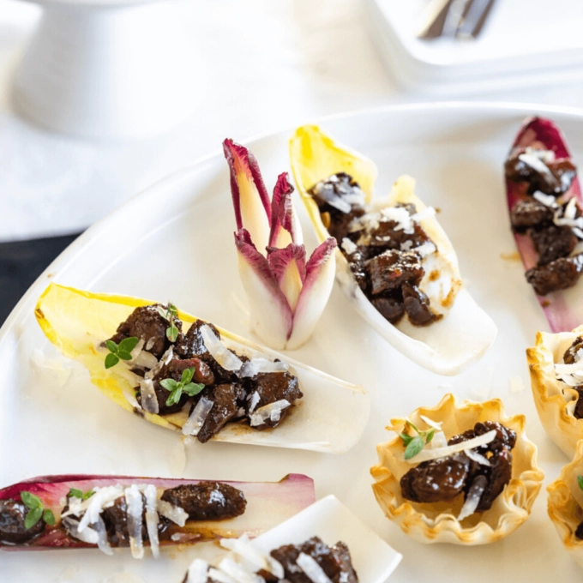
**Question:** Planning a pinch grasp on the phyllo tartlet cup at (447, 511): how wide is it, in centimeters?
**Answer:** 4.6

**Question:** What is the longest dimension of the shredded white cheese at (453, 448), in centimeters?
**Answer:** 2.4

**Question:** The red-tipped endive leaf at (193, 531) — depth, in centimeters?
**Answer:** 36.5

